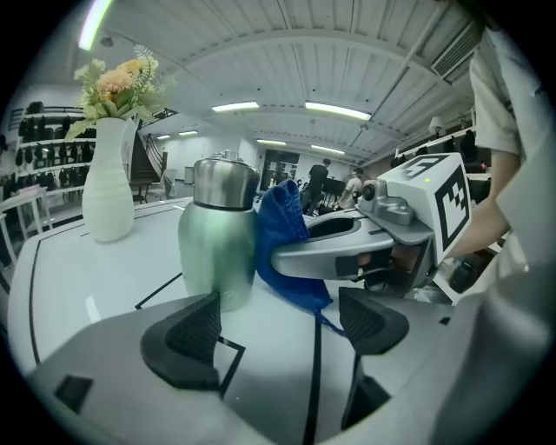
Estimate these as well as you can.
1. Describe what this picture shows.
A fisheye view of a white table in a large room, with a vase of flowers, a green and silver flask, a blue fabric item and grippers, one carrying a white block with black square markers.
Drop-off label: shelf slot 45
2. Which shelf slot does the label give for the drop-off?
Slot 45
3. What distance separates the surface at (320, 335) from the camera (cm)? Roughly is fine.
11
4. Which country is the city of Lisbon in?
Portugal
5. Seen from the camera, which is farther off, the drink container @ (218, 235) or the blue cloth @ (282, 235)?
blue cloth
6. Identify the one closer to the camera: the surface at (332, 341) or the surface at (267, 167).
surface at (332, 341)
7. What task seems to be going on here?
Someone seems to be using hand-held grippers to handle a blue fabric item on a table.
